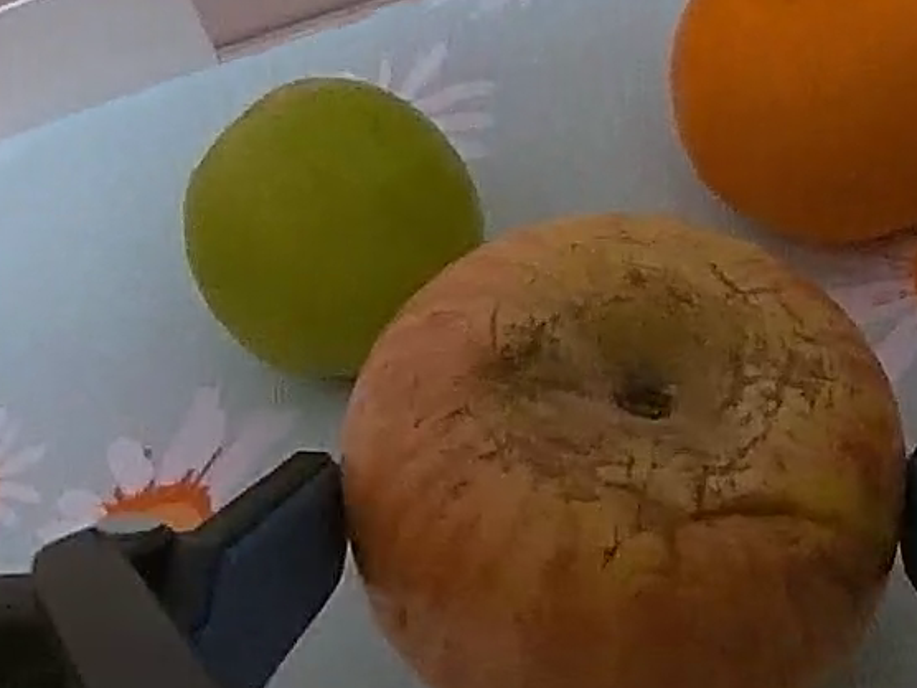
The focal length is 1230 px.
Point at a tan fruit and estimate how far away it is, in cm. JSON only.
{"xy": [620, 449], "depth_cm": 12.7}
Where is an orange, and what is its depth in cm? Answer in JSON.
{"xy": [841, 70], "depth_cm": 19.8}
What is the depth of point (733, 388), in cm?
13.6
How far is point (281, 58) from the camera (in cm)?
29.5
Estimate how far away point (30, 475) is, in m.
0.220
